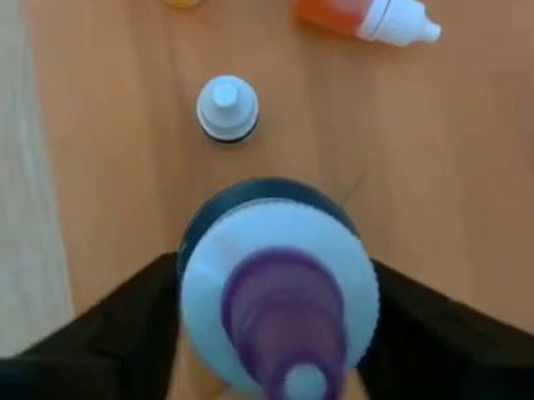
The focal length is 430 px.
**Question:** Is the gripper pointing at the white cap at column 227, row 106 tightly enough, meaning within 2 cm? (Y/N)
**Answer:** N

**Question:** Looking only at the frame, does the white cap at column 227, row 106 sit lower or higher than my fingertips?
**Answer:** higher

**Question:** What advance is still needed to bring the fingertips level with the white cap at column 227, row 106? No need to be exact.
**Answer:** 2 cm

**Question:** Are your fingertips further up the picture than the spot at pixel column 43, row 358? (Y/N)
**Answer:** Y

